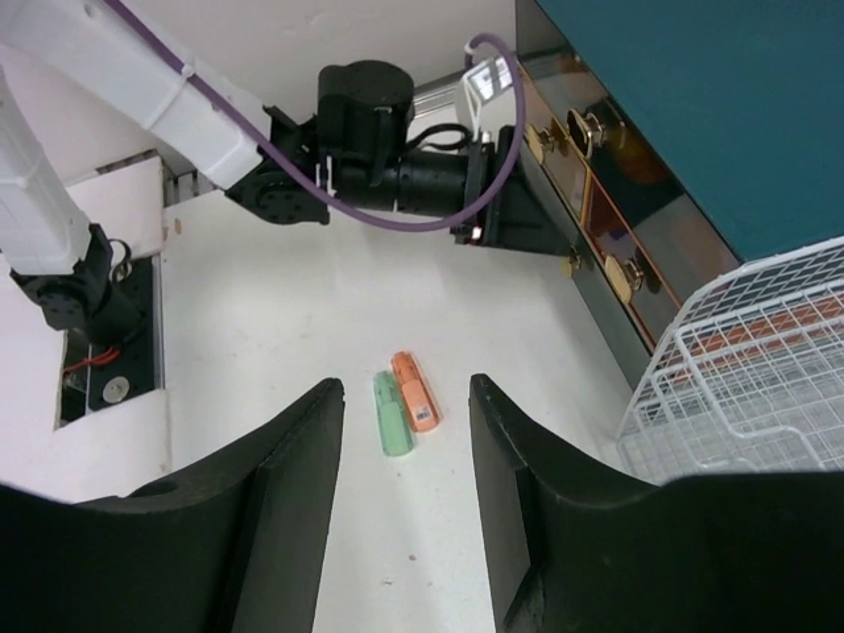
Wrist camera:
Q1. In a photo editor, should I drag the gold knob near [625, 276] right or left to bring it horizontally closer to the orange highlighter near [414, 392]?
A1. left

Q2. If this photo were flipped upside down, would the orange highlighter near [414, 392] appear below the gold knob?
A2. no

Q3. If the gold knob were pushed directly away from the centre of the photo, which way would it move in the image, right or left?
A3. right

